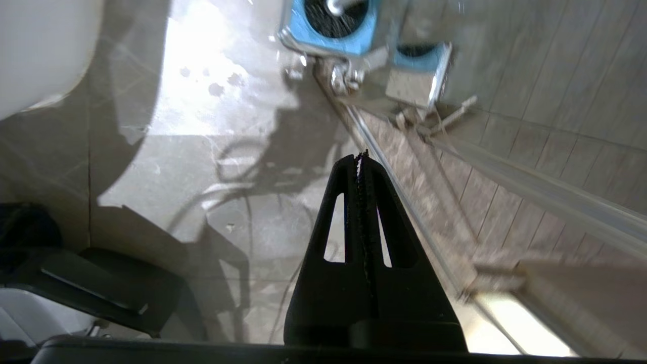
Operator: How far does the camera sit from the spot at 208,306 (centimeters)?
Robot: Roughly 67.4 cm
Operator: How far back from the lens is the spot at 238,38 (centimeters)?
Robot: Roughly 52.3 cm
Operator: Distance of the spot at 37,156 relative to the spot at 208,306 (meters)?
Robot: Roughly 0.403 m
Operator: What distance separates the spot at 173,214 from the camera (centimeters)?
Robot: Roughly 59.6 cm
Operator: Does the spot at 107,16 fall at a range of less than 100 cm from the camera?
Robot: Yes
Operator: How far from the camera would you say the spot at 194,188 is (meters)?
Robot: Roughly 0.589 m
